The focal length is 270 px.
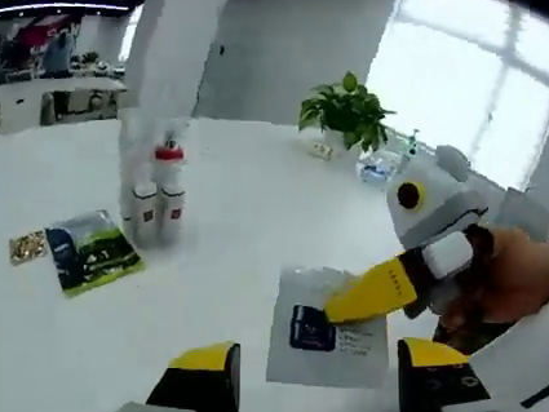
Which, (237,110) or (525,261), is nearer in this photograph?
(525,261)

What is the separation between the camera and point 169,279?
31.3cm

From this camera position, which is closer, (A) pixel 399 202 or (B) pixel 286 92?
(A) pixel 399 202

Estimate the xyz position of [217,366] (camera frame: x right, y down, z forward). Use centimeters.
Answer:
(-2.2, 5.5, 8.2)

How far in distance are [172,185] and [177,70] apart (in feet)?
8.561

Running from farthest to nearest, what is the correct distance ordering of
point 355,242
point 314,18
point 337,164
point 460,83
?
1. point 314,18
2. point 460,83
3. point 337,164
4. point 355,242

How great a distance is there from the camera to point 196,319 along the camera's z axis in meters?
0.273

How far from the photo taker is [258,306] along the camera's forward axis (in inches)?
12.43

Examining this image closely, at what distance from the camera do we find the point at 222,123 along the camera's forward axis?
1.221 m

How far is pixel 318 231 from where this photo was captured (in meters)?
0.528

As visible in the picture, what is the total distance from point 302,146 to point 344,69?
1.644 meters

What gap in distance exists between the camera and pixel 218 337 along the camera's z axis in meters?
0.258

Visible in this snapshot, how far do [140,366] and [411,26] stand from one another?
9.341 ft

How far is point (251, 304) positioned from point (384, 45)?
103.89 inches

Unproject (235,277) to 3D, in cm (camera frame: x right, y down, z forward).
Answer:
(-5.3, 9.3, 35.3)

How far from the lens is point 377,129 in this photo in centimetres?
103.5

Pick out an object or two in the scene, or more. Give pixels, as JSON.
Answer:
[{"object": "white table", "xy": [5, 318]}]

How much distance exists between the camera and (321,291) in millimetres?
138
